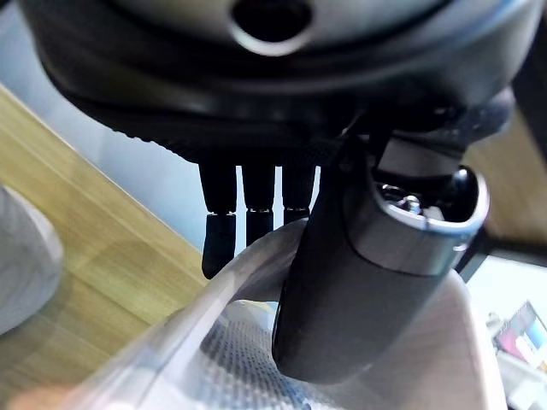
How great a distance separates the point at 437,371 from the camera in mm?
91

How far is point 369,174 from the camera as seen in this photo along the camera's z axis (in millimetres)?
51

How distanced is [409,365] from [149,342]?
91 millimetres

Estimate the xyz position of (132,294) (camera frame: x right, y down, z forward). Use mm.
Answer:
(-113, 58, 192)

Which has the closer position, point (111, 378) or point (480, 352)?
point (111, 378)

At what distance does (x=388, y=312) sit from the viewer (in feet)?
0.197

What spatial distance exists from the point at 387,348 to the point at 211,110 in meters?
0.071

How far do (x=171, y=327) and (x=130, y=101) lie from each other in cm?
5.1

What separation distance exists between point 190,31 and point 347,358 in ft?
0.266

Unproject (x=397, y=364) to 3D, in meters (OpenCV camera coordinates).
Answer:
(0.044, 0.058, 0.102)

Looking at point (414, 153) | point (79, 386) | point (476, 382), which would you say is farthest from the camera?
point (79, 386)

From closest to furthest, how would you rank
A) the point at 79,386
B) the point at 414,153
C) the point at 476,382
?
1. the point at 414,153
2. the point at 476,382
3. the point at 79,386

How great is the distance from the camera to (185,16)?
3.8cm

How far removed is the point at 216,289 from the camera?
0.069 m

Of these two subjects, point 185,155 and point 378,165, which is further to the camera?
point 185,155

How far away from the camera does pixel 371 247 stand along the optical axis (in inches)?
2.03

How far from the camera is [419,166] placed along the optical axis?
0.054 m

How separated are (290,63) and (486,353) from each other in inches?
4.03

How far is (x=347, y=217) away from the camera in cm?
5.3

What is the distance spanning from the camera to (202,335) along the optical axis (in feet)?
0.208

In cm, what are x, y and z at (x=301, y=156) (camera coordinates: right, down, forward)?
(0.6, -2.1, 9.3)
